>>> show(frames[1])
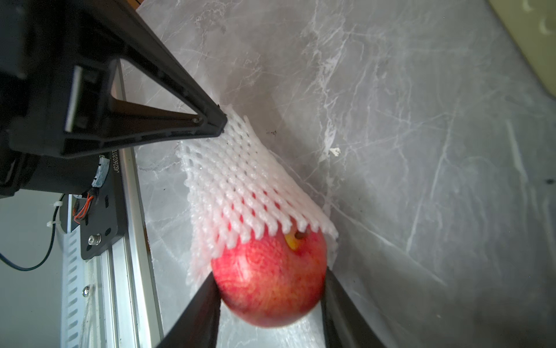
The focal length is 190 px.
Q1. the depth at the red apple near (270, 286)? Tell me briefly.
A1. About 8.0 centimeters from the camera.

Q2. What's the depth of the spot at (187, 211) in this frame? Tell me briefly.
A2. The depth is 18.8 centimeters.

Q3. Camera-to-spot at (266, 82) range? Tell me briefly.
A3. Estimated at 18.4 centimeters.

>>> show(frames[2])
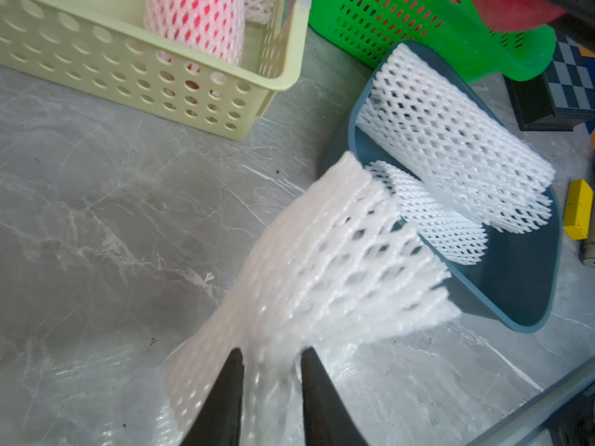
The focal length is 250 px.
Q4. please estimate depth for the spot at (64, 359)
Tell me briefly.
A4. Around 13.9 centimeters.

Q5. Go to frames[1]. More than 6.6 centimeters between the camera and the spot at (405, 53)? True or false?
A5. True

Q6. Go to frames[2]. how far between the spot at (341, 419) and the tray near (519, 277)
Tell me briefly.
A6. I get 31.4 centimeters.

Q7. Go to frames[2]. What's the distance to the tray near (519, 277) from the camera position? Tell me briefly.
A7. That's 28.8 centimeters.

